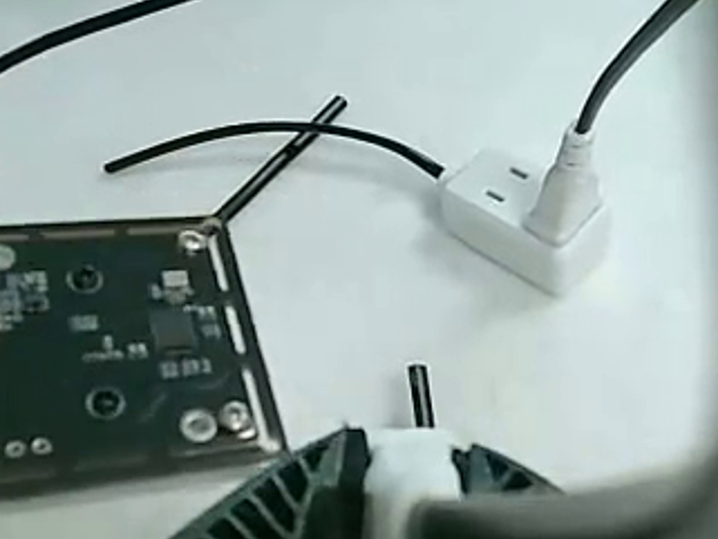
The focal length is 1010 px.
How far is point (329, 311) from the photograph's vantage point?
0.317 meters

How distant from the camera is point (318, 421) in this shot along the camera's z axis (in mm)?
293

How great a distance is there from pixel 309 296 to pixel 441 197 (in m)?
0.052

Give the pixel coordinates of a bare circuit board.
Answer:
(90,352)

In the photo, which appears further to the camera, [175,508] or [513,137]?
[513,137]

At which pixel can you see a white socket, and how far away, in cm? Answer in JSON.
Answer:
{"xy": [504, 218], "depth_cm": 30.9}

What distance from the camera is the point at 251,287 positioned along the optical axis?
32.8 cm

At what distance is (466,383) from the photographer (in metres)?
0.293

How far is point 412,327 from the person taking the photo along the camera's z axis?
308 millimetres

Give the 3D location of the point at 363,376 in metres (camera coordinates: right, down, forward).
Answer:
(0.001, 0.032, 0.300)

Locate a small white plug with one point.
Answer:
(394, 533)

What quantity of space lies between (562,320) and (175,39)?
0.203 metres

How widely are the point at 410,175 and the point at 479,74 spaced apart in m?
0.054

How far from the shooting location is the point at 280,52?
39.7 cm

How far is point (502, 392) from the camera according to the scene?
0.949ft

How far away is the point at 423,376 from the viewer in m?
0.294

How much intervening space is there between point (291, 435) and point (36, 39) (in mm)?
223

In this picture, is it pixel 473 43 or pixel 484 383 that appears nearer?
pixel 484 383

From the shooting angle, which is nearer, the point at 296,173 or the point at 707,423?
the point at 707,423

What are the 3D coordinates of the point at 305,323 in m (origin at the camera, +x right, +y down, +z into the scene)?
(-0.017, 0.017, 0.315)
